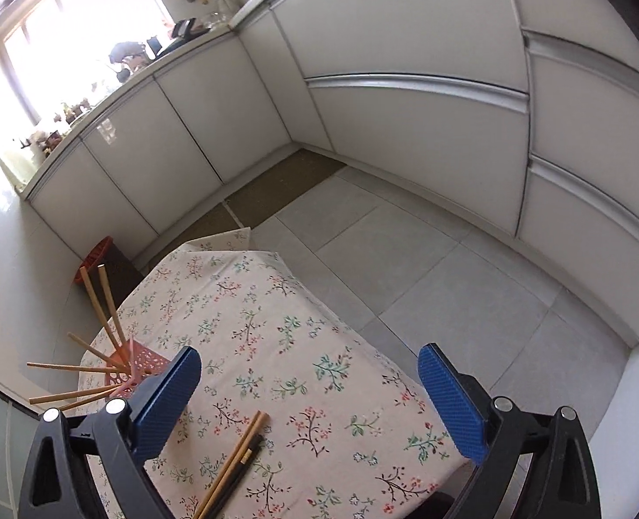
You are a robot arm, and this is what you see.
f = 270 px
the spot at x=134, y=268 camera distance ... 994 millimeters
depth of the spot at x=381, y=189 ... 901 millimeters
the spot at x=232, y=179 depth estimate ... 1229 millimeters
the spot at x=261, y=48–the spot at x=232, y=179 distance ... 647 millimeters
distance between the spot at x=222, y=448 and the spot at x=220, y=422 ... 37 millimeters
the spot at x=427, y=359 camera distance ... 98 millimeters
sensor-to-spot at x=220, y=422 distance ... 277 millimeters
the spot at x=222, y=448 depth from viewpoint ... 250 millimeters
